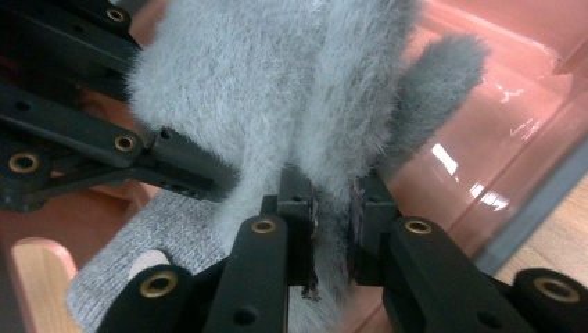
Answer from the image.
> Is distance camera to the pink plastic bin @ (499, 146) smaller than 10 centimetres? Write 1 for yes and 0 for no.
0
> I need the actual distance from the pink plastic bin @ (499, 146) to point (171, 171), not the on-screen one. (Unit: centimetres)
I get 15.5 centimetres.
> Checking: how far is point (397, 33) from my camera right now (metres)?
Point (397, 33) sits about 0.079 metres away.
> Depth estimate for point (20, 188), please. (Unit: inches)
I'd say 2.8 inches.
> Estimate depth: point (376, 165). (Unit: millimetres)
It's 96 millimetres away.
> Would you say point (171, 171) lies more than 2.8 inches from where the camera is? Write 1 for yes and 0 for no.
1
